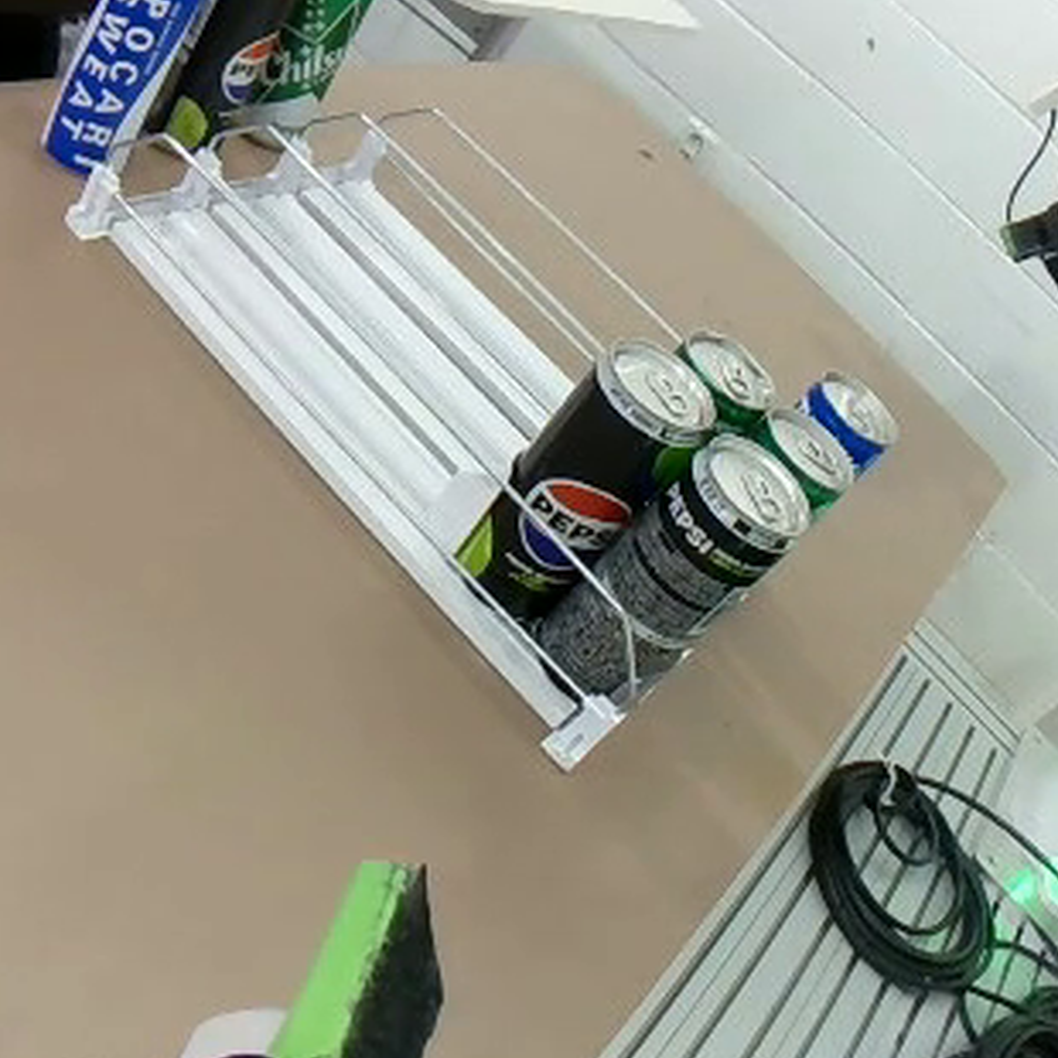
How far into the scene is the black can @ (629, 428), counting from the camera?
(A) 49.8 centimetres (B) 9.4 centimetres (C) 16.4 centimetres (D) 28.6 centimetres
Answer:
A
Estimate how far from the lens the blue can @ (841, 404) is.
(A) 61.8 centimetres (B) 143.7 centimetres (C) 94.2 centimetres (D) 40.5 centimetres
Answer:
A
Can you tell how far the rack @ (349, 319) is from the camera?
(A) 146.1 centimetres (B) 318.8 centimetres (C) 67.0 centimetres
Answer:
C
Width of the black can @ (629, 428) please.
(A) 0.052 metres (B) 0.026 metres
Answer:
A
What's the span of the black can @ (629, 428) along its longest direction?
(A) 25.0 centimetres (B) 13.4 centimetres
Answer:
B
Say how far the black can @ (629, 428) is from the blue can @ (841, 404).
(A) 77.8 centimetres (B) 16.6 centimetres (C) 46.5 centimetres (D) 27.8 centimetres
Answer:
B
